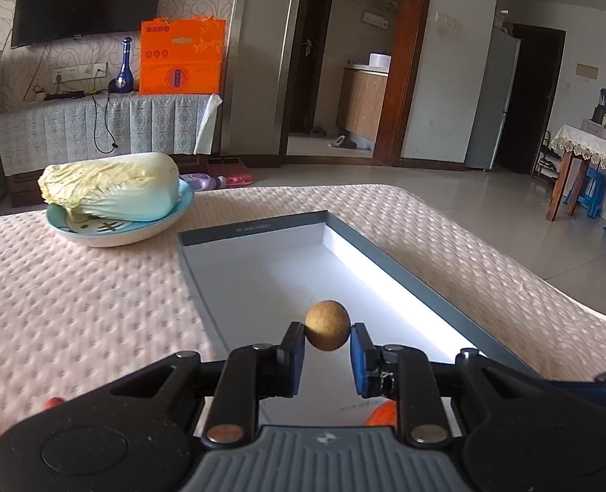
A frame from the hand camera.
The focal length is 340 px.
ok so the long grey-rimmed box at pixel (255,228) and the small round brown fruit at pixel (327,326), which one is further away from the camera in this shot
The long grey-rimmed box
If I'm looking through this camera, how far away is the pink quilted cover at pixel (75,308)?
Approximately 26.3 centimetres
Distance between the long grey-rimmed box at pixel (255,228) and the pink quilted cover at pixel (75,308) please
Approximately 20.1 centimetres
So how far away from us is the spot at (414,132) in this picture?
Approximately 261.5 centimetres
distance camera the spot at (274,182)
Approximately 206.3 centimetres
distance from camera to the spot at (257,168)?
Approximately 223.8 centimetres
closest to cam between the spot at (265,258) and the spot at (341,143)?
The spot at (265,258)
